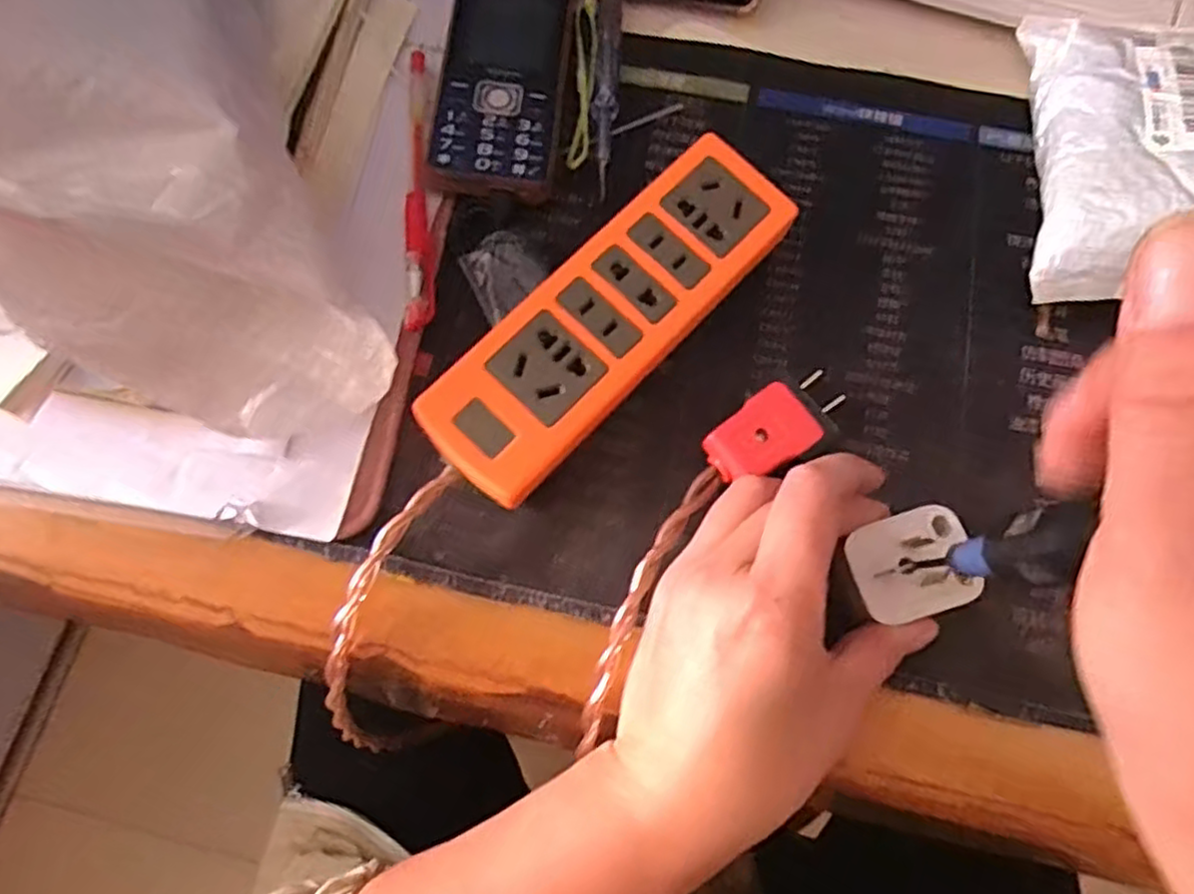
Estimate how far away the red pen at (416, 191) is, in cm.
32.6
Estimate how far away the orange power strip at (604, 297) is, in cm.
29.2
